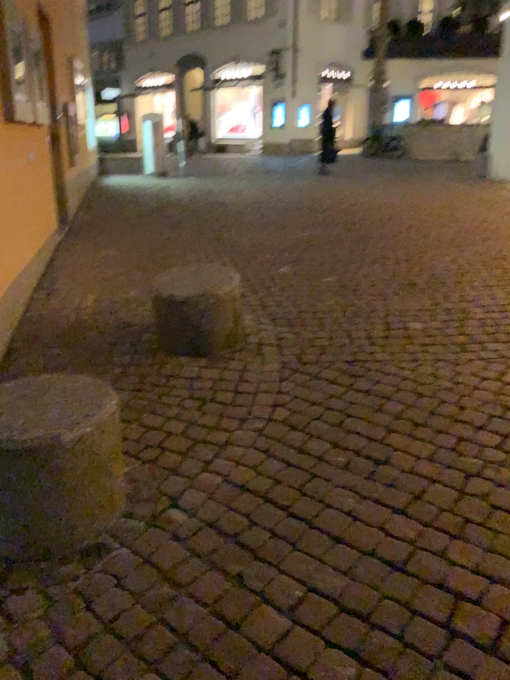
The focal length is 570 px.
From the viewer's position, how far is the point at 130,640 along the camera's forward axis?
1472 millimetres

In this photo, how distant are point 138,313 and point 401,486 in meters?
2.15

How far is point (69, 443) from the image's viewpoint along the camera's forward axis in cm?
168

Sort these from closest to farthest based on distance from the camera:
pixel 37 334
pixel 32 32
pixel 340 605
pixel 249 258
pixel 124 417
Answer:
pixel 340 605
pixel 124 417
pixel 37 334
pixel 32 32
pixel 249 258

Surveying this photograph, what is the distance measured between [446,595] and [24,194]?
3.32m

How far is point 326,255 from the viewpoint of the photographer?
4934 millimetres

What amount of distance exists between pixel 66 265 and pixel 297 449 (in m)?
2.98

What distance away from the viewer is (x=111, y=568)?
1705mm

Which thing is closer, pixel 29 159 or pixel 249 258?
pixel 29 159

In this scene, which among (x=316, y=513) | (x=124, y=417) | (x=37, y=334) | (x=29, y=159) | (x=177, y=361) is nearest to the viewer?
(x=316, y=513)

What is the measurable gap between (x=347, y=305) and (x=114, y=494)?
7.55 feet

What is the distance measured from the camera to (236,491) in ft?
6.64

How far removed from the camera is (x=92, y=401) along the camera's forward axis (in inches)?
71.6

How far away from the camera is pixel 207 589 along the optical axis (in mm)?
1612

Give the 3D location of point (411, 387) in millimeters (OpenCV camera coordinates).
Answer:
(740, 259, 2650)

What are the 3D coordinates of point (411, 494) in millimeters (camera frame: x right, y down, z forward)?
(542, 554, 1940)

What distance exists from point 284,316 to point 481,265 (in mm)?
1919

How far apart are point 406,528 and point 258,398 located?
1.02 m

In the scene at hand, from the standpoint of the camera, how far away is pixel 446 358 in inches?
116

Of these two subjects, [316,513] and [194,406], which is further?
[194,406]

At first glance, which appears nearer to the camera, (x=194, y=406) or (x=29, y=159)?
(x=194, y=406)

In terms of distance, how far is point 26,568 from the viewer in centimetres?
171

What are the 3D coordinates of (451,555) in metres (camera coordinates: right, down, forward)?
(0.58, 0.66, 1.67)
